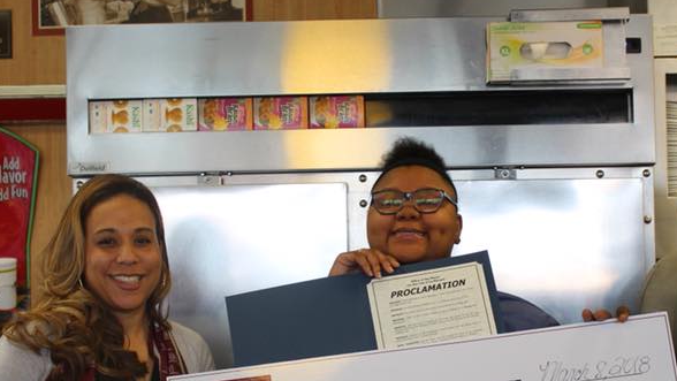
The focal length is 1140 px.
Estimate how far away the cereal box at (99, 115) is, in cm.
318.8
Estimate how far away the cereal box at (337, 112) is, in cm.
319.7
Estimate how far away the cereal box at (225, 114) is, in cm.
318.6
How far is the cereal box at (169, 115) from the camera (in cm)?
318.0
